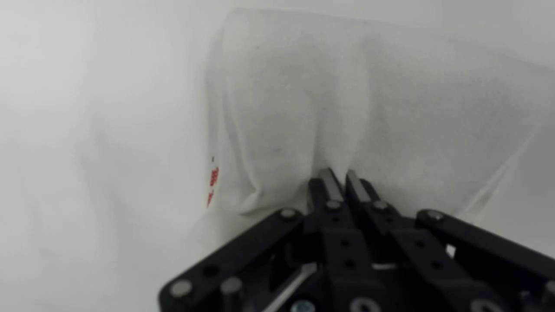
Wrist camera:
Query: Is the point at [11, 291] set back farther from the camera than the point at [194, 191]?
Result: yes
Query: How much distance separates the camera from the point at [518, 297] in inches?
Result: 3.7 inches
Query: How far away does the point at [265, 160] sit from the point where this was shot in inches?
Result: 6.5 inches
